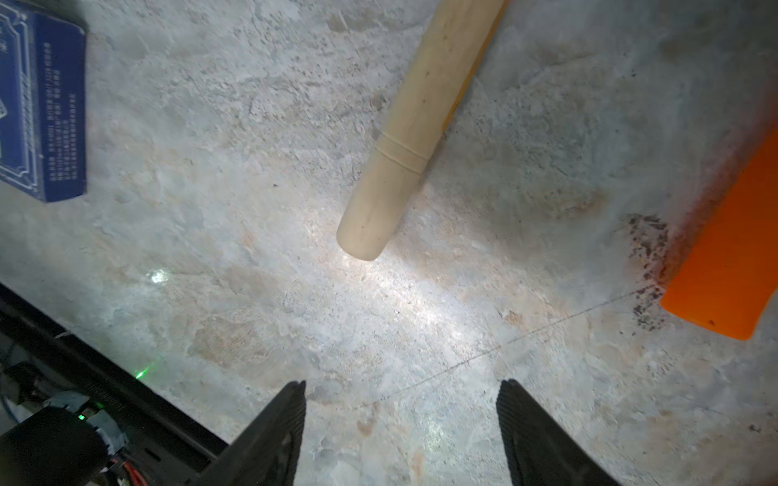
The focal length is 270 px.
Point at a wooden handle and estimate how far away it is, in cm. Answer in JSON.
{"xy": [400, 138], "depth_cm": 10.3}
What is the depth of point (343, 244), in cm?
12.1
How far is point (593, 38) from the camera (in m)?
0.104
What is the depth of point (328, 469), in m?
0.204
